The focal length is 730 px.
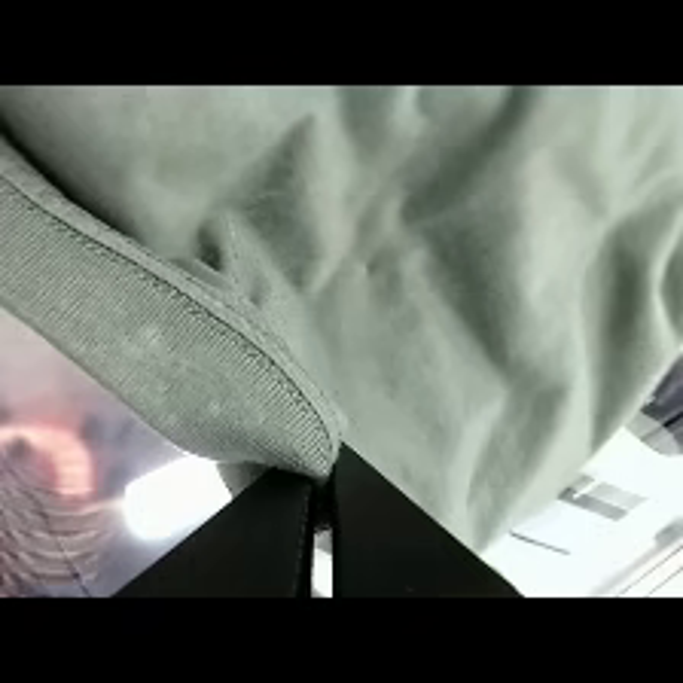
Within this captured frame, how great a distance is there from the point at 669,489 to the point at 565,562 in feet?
0.30

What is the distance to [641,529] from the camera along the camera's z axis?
1.632 feet

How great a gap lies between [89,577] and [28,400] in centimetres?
8.4

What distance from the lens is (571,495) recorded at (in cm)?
45.1

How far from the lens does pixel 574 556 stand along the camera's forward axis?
1.545ft

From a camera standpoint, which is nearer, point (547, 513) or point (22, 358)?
point (22, 358)

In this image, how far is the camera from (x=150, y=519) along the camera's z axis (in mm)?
282

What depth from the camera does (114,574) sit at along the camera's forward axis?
285mm

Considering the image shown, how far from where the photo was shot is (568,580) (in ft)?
1.58

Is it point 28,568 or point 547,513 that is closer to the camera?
point 28,568

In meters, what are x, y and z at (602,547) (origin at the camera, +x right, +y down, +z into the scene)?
(0.187, 0.128, 0.482)

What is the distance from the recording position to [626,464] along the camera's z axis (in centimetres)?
46.8

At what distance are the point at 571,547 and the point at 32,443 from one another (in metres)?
0.35

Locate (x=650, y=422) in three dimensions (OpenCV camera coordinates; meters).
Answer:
(0.211, 0.044, 0.465)

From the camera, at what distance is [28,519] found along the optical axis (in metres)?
0.26

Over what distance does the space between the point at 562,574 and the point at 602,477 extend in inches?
2.76

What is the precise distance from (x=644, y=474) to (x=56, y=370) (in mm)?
395

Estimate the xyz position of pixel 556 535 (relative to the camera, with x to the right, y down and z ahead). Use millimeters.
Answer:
(147, 112, 452)

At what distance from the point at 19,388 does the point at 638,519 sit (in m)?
0.41

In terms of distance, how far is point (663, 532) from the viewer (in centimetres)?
52.6
